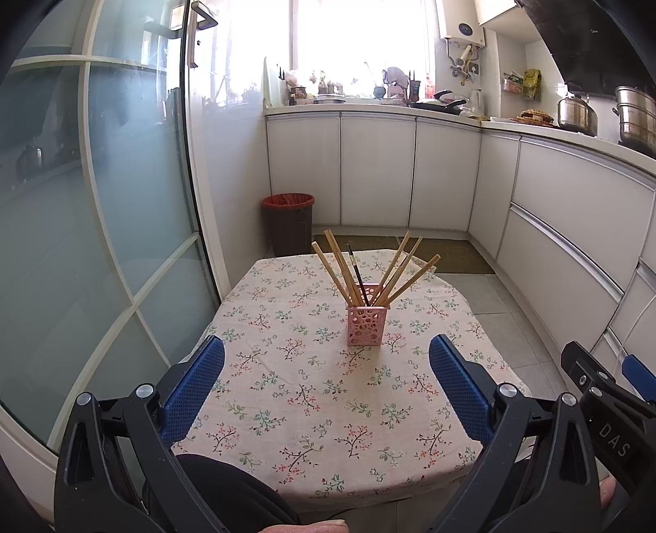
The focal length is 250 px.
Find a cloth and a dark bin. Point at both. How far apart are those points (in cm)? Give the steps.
Cloth: at (335, 424), depth ≈ 33.5 cm
Dark bin: at (288, 213), depth ≈ 116.4 cm
Offset across the image ≈ 53.5 cm
Depth offset = 116.4 - 33.5 = 82.9 cm
Total distance = √(offset across the image² + depth offset²) = √(53.5² + 82.9²) = 98.7 cm
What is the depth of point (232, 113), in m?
0.803
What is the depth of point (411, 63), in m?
1.399
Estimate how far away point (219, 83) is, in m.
0.649
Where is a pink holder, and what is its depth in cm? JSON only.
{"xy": [365, 328], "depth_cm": 45.7}
